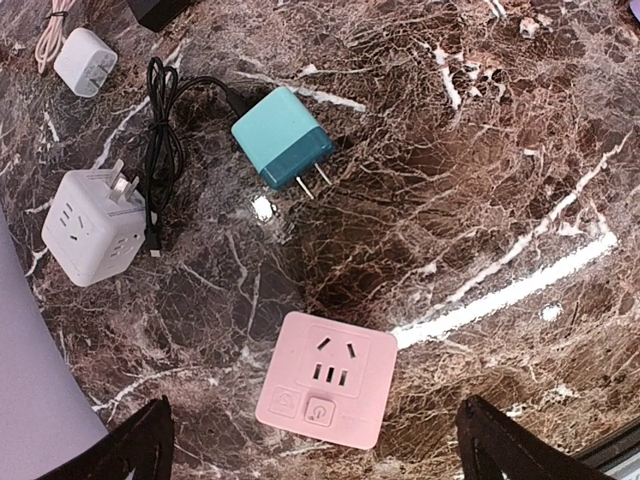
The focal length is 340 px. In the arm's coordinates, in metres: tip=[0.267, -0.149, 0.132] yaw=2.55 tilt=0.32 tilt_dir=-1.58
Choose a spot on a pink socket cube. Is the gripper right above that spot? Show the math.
Pink socket cube: at (325, 390)
Where the gripper would land: (345, 327)
Offset right in the image ~ -0.007 m
Offset up in the image ~ -0.024 m
Image right, in the arm's axes = (cos(yaw), sin(yaw)) = (cos(2.55), sin(2.55)) = (-0.830, 0.558)
Image up, in the arm's axes = (-sin(yaw), cos(yaw)) = (-0.558, -0.830)
Move = offset right * image right + offset up * image up = -0.007 * (-0.830, 0.558) + (-0.024) * (-0.558, -0.830) = (0.019, 0.016) m
Target = tip + move = (0.267, -0.149) + (0.019, 0.016) = (0.286, -0.133) m
Length of the move = sqrt(0.019**2 + 0.016**2) = 0.025 m
Lined up (within 0.02 m)? 0.025 >= 0.02, so no
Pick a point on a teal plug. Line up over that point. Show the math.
Teal plug: at (281, 137)
Where the gripper would land: (345, 327)
Offset right in the image ~ -0.034 m
Offset up in the image ~ 0.095 m
Image right, in the arm's axes = (cos(yaw), sin(yaw)) = (cos(2.55), sin(2.55)) = (-0.830, 0.558)
Image up, in the arm's axes = (-sin(yaw), cos(yaw)) = (-0.558, -0.830)
Move = offset right * image right + offset up * image up = -0.034 * (-0.830, 0.558) + 0.095 * (-0.558, -0.830) = (-0.025, -0.098) m
Target = tip + move = (0.267, -0.149) + (-0.025, -0.098) = (0.242, -0.247) m
Length of the move = sqrt((-0.025)**2 + (-0.098)**2) = 0.101 m
Lined up before the move (within 0.02 m)? 0.101 >= 0.02, so no
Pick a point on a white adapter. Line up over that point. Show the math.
White adapter: at (85, 60)
Where the gripper would land: (345, 327)
Offset right in the image ~ -0.185 m
Offset up in the image ~ 0.172 m
Image right, in the arm's axes = (cos(yaw), sin(yaw)) = (cos(2.55), sin(2.55)) = (-0.830, 0.558)
Image up, in the arm's axes = (-sin(yaw), cos(yaw)) = (-0.558, -0.830)
Move = offset right * image right + offset up * image up = -0.185 * (-0.830, 0.558) + 0.172 * (-0.558, -0.830) = (0.058, -0.246) m
Target = tip + move = (0.267, -0.149) + (0.058, -0.246) = (0.325, -0.395) m
Length of the move = sqrt(0.058**2 + (-0.246)**2) = 0.253 m
Lined up before the move (within 0.02 m)? 0.253 >= 0.02, so no
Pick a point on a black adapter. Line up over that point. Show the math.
Black adapter: at (154, 14)
Where the gripper would land: (345, 327)
Offset right in the image ~ -0.126 m
Offset up in the image ~ 0.194 m
Image right, in the arm's axes = (cos(yaw), sin(yaw)) = (cos(2.55), sin(2.55)) = (-0.830, 0.558)
Image up, in the arm's axes = (-sin(yaw), cos(yaw)) = (-0.558, -0.830)
Move = offset right * image right + offset up * image up = -0.126 * (-0.830, 0.558) + 0.194 * (-0.558, -0.830) = (-0.004, -0.231) m
Target = tip + move = (0.267, -0.149) + (-0.004, -0.231) = (0.263, -0.380) m
Length of the move = sqrt((-0.004)**2 + (-0.231)**2) = 0.231 m
Lined up before the move (within 0.02 m)? 0.231 >= 0.02, so no
